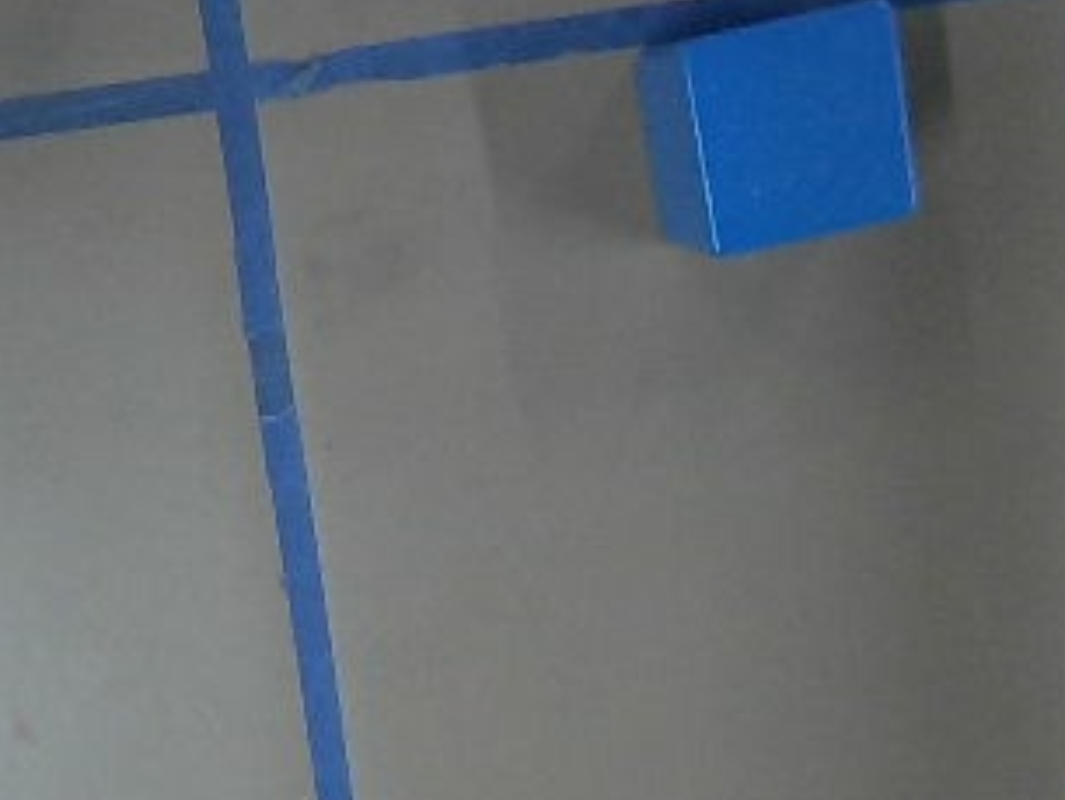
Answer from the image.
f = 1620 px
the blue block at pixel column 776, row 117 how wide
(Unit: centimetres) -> about 6.2 cm
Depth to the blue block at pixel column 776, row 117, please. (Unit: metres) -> about 0.369 m
